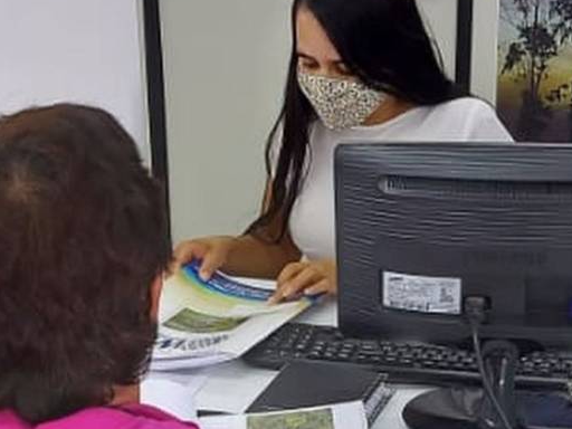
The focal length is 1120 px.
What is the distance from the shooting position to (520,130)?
279 centimetres

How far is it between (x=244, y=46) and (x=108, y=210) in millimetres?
2122

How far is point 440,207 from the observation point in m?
1.36

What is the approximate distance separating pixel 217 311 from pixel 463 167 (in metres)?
0.57

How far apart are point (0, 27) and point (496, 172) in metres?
0.67

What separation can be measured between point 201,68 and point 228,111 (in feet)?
0.45

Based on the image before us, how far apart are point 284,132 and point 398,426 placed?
89 cm

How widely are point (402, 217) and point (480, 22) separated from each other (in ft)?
4.88

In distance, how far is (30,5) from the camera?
1551mm

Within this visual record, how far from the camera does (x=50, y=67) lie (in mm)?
1616

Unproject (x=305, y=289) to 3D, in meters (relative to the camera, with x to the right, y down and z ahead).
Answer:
(0.03, 0.12, 1.82)

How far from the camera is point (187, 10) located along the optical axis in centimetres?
303

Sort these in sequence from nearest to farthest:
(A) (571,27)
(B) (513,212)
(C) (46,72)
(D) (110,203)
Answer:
(D) (110,203) → (B) (513,212) → (C) (46,72) → (A) (571,27)

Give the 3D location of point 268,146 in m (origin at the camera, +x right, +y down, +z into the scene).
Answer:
(-0.04, -0.14, 2.31)

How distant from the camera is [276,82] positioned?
2995 millimetres

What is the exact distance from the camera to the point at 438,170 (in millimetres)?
1363

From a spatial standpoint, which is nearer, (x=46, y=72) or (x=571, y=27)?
(x=46, y=72)

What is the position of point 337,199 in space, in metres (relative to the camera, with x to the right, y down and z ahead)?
(0.07, -0.02, 1.43)

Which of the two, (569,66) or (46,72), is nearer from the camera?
(46,72)

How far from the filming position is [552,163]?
4.39 feet

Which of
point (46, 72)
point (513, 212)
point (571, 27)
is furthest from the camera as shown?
point (571, 27)

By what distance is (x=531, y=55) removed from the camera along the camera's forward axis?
2721 millimetres
